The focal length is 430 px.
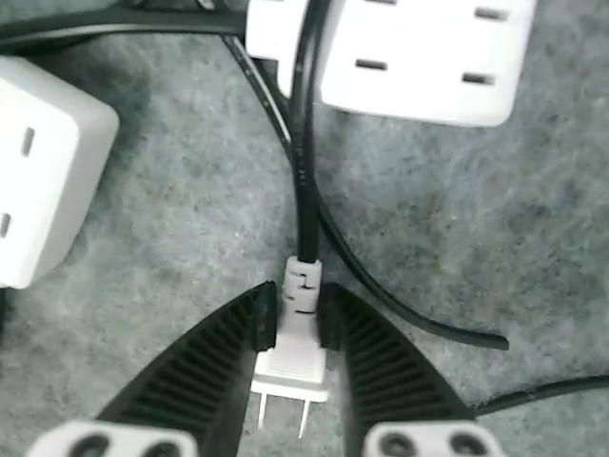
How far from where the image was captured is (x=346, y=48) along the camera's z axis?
0.086 meters

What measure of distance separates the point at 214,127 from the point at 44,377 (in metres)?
0.096

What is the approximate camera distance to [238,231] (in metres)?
0.119

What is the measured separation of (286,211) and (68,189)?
5.2 centimetres

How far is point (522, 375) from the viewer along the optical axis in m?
0.132

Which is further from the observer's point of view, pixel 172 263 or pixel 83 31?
pixel 172 263

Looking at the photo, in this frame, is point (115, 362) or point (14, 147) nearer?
point (14, 147)

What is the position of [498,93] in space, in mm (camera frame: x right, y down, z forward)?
(38, -28, 89)

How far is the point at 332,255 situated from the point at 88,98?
0.072 metres

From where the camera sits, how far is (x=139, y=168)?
115 mm

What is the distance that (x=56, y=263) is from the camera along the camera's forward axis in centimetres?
11.5

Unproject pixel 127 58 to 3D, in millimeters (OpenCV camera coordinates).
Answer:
(-46, -42, 107)

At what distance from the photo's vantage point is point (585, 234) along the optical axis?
118 millimetres

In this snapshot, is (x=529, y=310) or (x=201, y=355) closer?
(x=201, y=355)

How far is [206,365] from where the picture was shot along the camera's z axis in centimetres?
9.4

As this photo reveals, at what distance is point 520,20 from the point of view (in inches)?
3.34

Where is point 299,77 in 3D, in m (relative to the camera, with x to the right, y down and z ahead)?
(-0.003, -0.031, 0.087)

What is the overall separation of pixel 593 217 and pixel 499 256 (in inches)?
1.04

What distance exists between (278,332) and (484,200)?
66mm

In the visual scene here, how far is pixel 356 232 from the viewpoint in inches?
4.67

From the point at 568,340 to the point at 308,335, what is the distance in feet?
0.255
